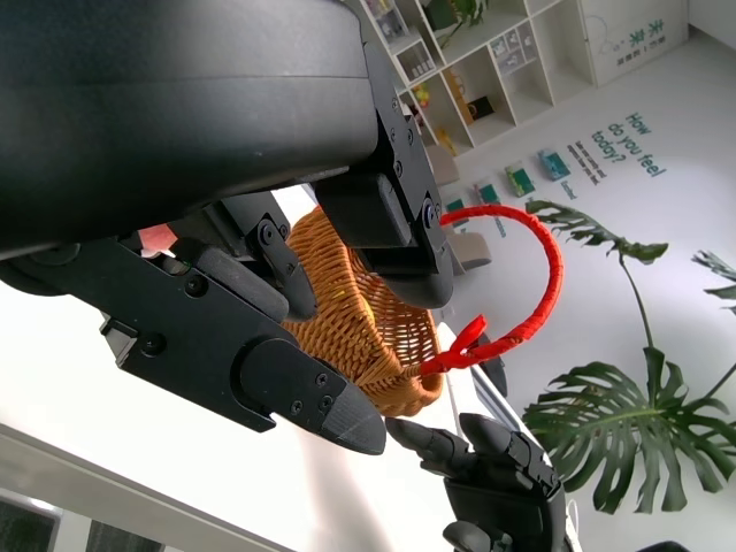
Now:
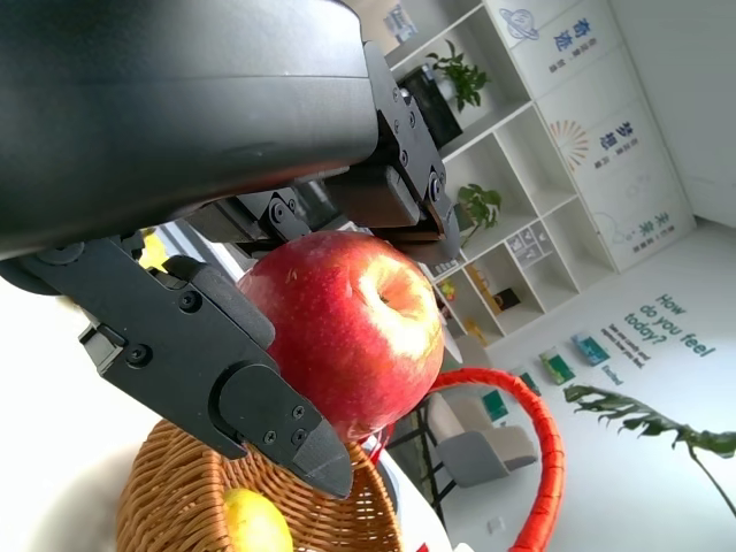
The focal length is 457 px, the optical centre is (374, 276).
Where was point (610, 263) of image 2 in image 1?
[590, 76]
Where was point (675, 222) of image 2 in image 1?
[668, 32]
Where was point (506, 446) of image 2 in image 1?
[465, 250]
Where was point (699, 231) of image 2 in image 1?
[689, 45]
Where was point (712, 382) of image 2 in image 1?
[655, 200]
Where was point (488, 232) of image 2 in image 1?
[471, 31]
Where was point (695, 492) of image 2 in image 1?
[614, 290]
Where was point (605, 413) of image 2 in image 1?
[558, 225]
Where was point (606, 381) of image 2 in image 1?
[563, 195]
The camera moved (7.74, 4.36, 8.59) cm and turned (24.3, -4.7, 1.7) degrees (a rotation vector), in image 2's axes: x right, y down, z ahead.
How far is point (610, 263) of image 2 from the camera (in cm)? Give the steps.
Match in image 1: (590, 76)
Lens distortion: small
Without the rotation = (590, 76) rotated by (-24.3, 4.7, -1.7) degrees = (613, 271)
Disparity in y = 271 - 263 = 8 px, too small to triangulate
Depth by eye ≈ 390.8 cm
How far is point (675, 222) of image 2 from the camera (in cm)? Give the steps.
Match in image 1: (668, 32)
Lens distortion: small
Without the rotation = (668, 32) rotated by (-24.3, 4.7, -1.7) degrees = (679, 231)
Disparity in y = 231 - 222 = 9 px, too small to triangulate
Depth by eye ≈ 373.1 cm
